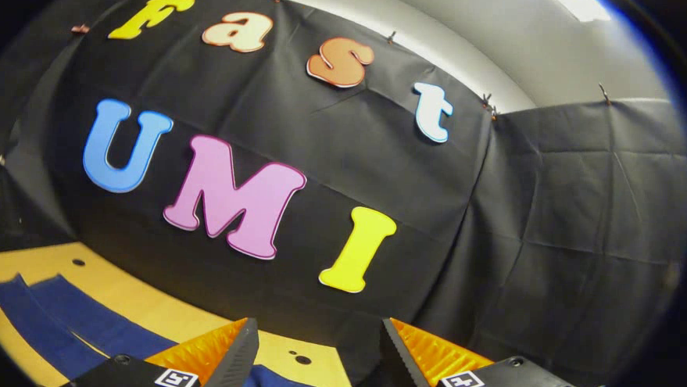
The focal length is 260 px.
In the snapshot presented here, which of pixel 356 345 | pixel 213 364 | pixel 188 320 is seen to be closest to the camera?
pixel 213 364

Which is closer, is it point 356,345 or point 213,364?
point 213,364

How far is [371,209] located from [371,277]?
252 millimetres

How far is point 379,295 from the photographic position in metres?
0.775

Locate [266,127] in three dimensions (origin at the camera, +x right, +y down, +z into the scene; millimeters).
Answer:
(-222, -222, 685)

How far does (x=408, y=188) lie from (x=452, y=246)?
0.314m

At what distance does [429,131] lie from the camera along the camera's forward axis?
82.6 cm

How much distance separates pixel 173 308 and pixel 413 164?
94.4cm

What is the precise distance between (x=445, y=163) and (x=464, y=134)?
0.193 metres

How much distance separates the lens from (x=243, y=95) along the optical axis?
673 mm

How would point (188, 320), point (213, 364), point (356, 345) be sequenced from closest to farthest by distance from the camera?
point (213, 364) < point (188, 320) < point (356, 345)

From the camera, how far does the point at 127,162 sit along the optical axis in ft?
1.784

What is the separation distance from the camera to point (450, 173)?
856mm

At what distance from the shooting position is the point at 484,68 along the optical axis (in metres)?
1.129

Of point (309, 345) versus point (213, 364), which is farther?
point (309, 345)

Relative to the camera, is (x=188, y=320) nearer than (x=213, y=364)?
No

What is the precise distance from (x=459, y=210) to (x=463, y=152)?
0.828ft

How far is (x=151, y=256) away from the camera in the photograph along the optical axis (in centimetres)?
59.4

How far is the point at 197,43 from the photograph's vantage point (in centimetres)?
58.6

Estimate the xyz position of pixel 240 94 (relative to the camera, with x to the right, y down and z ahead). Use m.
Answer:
(-0.309, -0.352, 0.670)

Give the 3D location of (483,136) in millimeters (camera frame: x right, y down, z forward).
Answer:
(601, -282, 926)

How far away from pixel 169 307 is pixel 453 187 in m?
1.073

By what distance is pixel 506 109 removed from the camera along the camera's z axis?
1158 mm
